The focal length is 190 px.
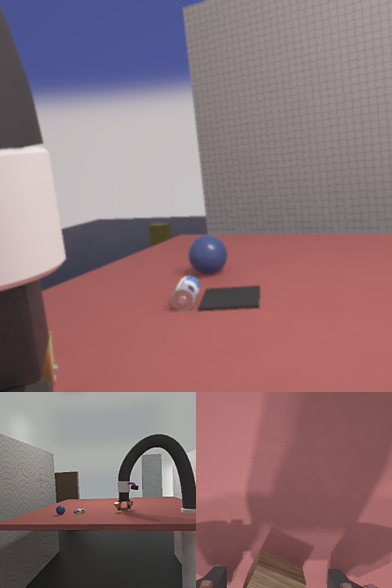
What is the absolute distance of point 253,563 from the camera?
0.140m

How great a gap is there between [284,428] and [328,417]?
3.1cm

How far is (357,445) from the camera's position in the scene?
0.133 meters

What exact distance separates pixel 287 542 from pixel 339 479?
61mm

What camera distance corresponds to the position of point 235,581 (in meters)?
0.141

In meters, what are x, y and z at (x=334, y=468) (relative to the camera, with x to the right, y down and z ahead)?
(0.028, -0.015, 0.134)

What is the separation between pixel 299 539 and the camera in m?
0.140

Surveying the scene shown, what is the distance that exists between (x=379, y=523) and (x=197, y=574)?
14.3 centimetres

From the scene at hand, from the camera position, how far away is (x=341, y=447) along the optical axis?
132mm

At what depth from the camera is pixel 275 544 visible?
0.455ft

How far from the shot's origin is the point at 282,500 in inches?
5.28

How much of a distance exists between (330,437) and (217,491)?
88 millimetres

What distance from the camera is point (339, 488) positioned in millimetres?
136

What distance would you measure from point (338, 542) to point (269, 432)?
0.315 ft

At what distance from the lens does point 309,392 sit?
125 mm

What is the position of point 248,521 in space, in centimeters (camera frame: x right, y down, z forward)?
(-3.3, 2.3, 13.4)

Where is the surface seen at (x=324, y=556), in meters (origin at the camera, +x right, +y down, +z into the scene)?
(0.024, 0.051, 0.144)
